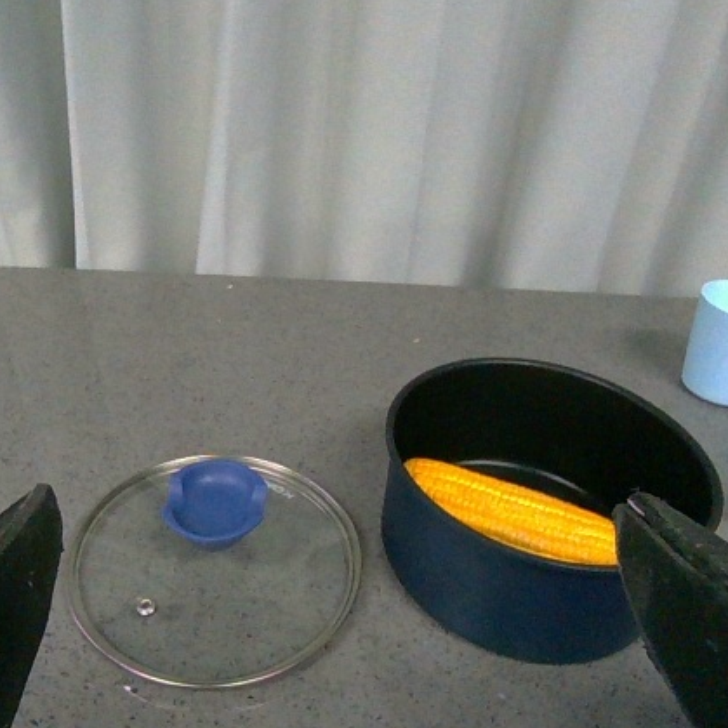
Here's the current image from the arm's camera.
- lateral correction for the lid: left
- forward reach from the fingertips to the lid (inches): 8.2
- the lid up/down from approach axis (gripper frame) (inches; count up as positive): -9.1
